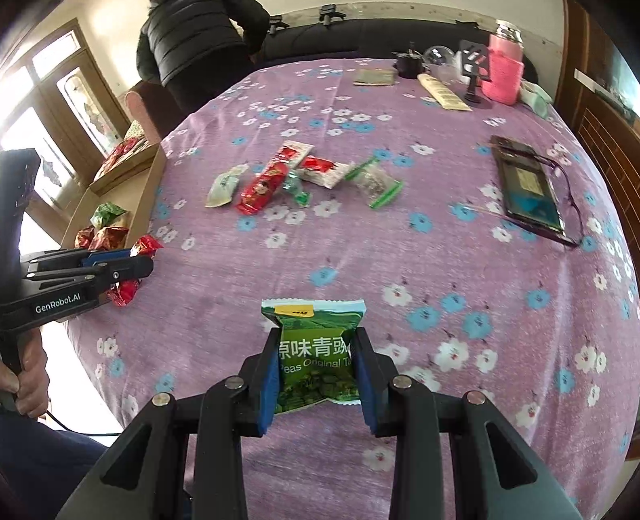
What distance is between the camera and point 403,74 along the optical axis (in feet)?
1.335

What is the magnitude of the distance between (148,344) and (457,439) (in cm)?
24.0

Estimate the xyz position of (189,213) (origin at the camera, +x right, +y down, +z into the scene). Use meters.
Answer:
(-0.159, -0.058, 0.271)

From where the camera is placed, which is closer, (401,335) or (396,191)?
(401,335)

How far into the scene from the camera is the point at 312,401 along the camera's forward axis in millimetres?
104

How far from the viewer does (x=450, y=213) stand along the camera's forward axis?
0.668ft

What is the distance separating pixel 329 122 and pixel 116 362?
15.78 inches

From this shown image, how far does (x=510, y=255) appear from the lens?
16.7 centimetres

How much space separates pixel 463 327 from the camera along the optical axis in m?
0.148

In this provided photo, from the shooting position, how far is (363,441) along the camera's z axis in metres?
0.122

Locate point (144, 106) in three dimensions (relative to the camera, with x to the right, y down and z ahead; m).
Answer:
(-0.964, -0.862, 0.918)

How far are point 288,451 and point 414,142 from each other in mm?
334

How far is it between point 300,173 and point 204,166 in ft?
0.597

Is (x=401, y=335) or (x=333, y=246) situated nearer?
(x=401, y=335)

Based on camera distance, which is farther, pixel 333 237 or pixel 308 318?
pixel 333 237

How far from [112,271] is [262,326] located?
0.402 ft

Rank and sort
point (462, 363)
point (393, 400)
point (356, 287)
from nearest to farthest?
1. point (393, 400)
2. point (462, 363)
3. point (356, 287)

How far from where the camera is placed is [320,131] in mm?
312

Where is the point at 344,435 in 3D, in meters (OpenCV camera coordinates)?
(0.016, 0.109, 0.126)

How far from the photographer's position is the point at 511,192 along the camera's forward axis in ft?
0.640

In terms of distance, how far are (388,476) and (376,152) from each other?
0.307 m

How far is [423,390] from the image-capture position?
0.229 feet

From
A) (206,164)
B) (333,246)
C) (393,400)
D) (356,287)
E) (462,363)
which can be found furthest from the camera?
(206,164)
